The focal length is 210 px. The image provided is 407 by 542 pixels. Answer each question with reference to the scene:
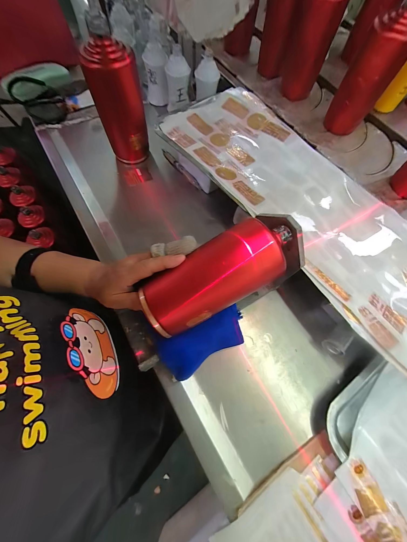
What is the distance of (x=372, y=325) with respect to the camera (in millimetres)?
271

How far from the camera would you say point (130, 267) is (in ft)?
0.827

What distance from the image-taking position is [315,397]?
0.968 feet

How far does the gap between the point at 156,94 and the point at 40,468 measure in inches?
26.36

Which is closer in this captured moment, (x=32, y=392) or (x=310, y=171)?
(x=32, y=392)

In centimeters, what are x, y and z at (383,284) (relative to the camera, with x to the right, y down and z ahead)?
(27.6, 2.0, 31.6)

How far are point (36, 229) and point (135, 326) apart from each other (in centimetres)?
51.6

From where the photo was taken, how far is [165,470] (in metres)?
0.795

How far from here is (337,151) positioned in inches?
18.39

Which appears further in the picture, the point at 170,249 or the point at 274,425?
the point at 274,425

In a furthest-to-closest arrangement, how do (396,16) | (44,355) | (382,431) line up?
1. (396,16)
2. (382,431)
3. (44,355)

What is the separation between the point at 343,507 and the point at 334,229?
36.8cm

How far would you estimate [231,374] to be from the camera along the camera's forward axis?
0.301 m

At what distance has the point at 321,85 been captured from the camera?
51.0 cm

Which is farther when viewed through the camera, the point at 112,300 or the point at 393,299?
the point at 393,299

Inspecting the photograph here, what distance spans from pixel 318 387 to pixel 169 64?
2.172 ft

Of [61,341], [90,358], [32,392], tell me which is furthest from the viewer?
[90,358]

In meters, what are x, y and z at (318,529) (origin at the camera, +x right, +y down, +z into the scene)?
(0.133, 0.298, 0.237)

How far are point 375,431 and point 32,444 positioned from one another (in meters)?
0.388

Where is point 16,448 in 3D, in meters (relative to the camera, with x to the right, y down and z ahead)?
(-0.133, 0.126, 0.146)

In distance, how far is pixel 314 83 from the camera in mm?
496

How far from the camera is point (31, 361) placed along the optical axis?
0.177m

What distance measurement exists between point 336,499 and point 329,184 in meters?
0.451
